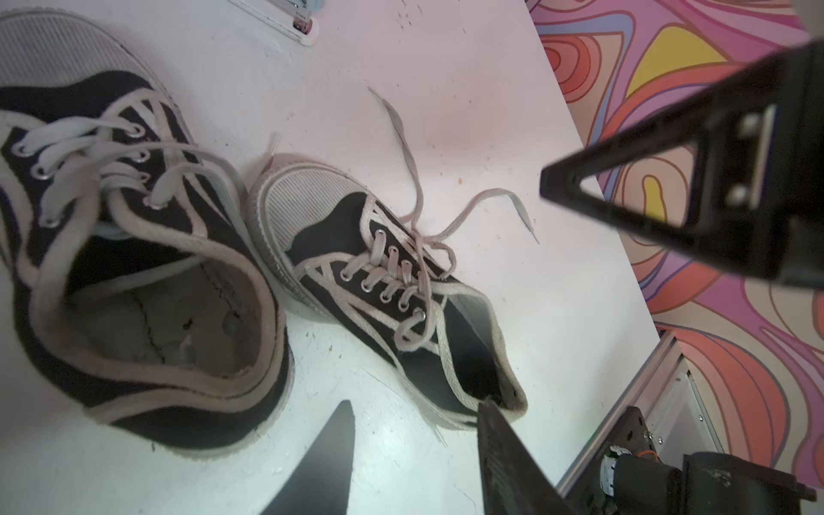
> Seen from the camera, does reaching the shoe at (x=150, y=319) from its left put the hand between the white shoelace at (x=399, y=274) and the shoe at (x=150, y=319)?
no
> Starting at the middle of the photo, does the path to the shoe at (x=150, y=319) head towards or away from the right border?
away from
